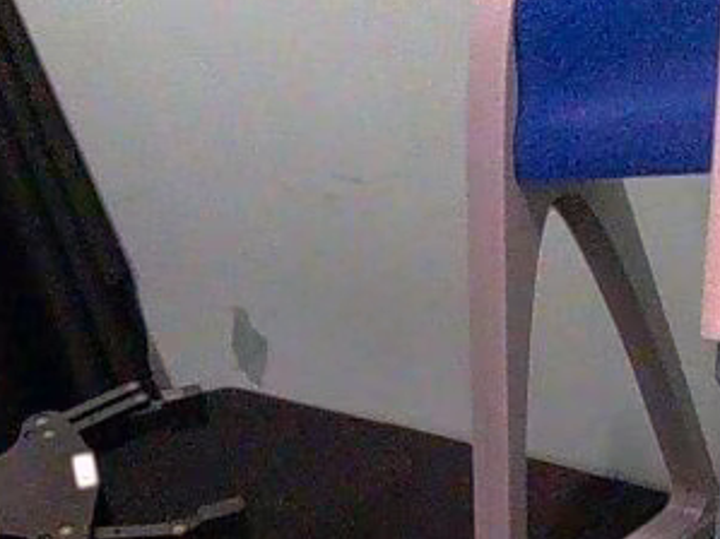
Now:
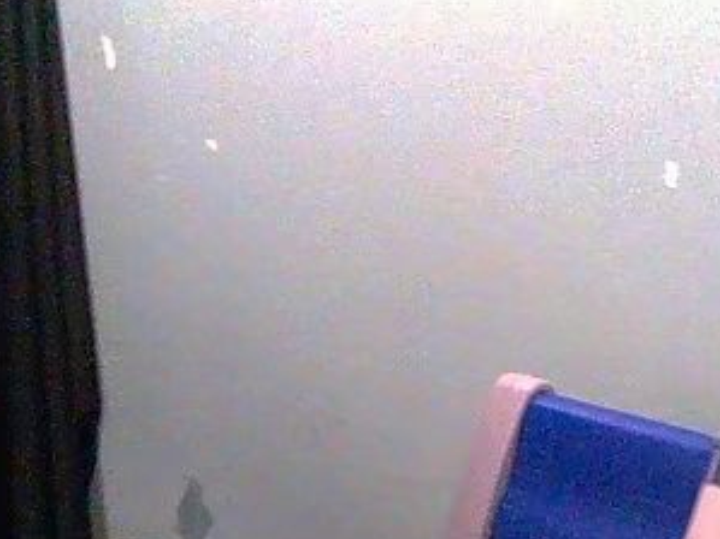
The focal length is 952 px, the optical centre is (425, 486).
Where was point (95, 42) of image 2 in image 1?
out of view
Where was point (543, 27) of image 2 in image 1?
out of view
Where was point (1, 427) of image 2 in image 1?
[42, 317]
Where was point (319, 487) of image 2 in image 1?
[354, 259]
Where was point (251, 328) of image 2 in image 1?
[239, 115]
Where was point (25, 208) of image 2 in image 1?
out of view
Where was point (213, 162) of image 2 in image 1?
out of view
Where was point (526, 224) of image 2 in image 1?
out of view
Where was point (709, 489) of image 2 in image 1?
out of view
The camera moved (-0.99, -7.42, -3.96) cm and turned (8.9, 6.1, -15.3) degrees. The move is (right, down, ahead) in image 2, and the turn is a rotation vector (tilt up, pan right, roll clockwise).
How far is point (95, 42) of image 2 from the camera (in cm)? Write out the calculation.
Same point in image 1: out of view, so can't triangulate
Depth by eye ≈ 86.5 cm
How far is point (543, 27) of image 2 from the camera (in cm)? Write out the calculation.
Same point in image 1: out of view, so can't triangulate
Depth by eye ≈ 48.9 cm
